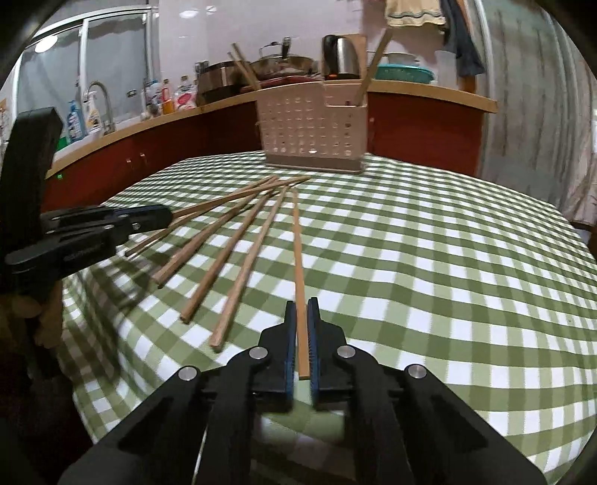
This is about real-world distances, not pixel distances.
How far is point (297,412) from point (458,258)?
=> Roughly 16.5 cm.
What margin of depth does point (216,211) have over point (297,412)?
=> It's 17.9 cm deeper.
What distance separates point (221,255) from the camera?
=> 17.5 cm.
